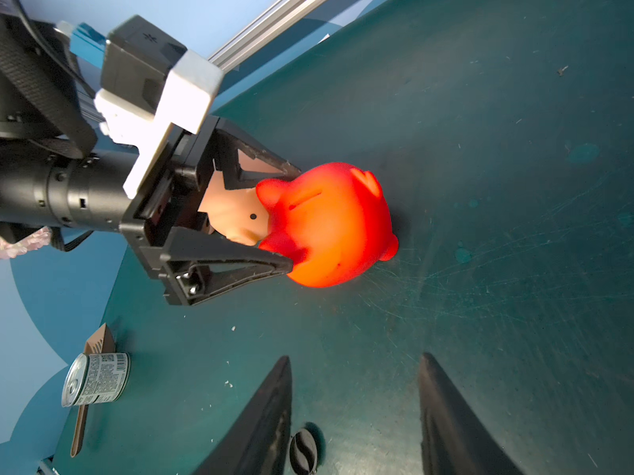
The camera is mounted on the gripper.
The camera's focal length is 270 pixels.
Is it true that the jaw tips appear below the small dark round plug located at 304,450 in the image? No
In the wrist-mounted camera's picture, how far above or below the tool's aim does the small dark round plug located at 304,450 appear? 8.0 inches down
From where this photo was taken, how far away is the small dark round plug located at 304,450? 9.9 inches
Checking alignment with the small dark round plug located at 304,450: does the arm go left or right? Left
